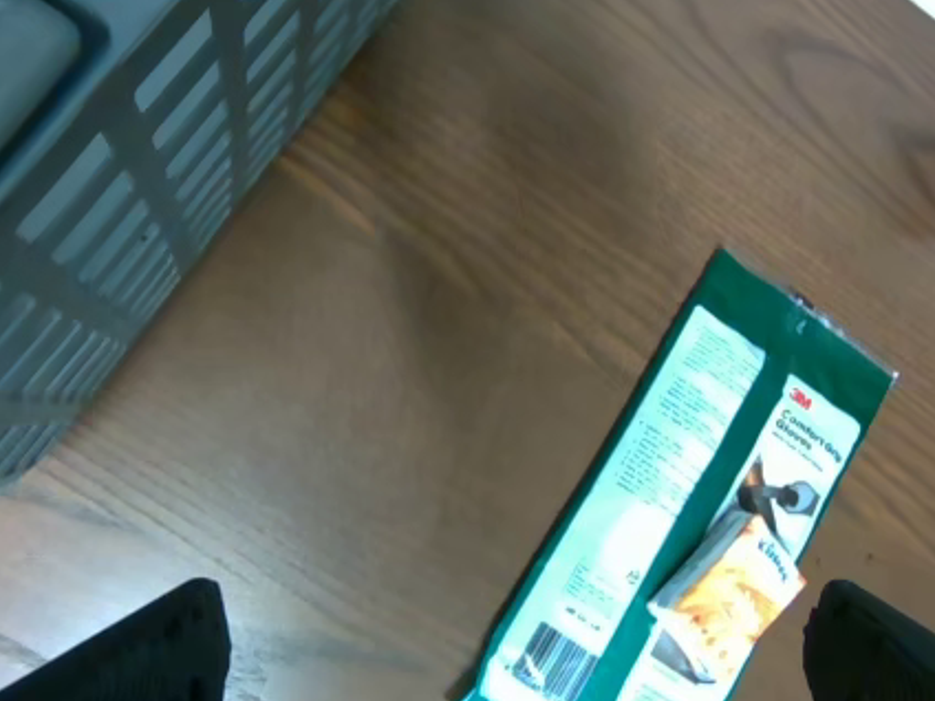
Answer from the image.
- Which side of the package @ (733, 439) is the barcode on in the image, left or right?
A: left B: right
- A
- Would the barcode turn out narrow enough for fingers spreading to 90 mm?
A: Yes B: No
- A
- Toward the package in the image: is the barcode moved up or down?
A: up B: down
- A
